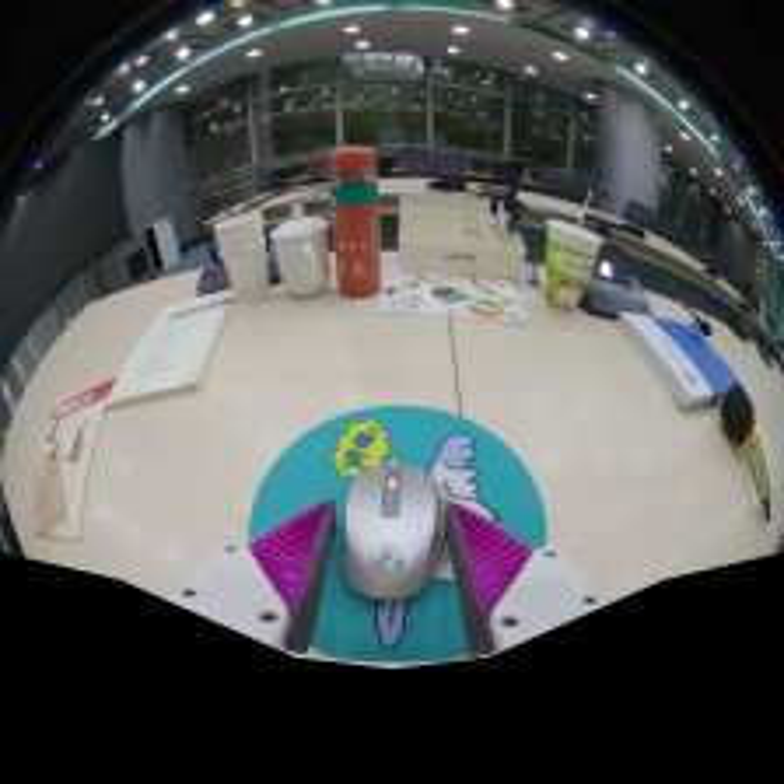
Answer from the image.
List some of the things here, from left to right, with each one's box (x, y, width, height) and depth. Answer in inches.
white paper notepad: [108, 294, 126, 112], 13.6 in
white lidded mug: [214, 210, 56, 94], 14.6 in
teal round mouse pad: [248, 406, 298, 256], 9.3 in
white lidded mug: [270, 203, 59, 95], 14.7 in
red thermos bottle: [326, 147, 56, 151], 12.2 in
colorful sticker sheet: [378, 273, 150, 49], 17.1 in
beige box: [399, 192, 126, 88], 19.1 in
green paper cup: [542, 220, 60, 92], 13.0 in

